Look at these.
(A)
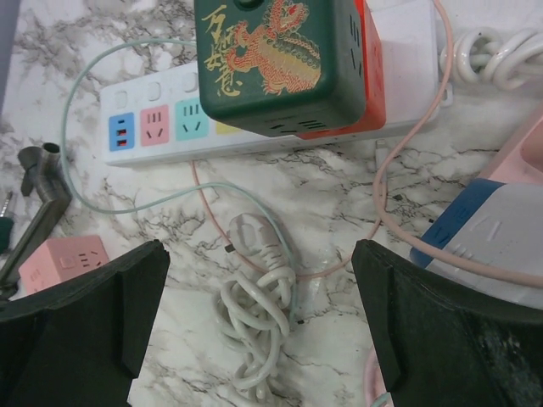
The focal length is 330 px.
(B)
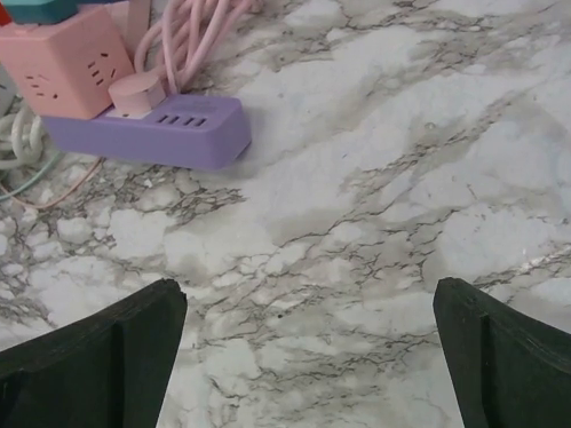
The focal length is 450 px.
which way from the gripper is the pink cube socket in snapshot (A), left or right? left
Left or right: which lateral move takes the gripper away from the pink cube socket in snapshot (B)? right
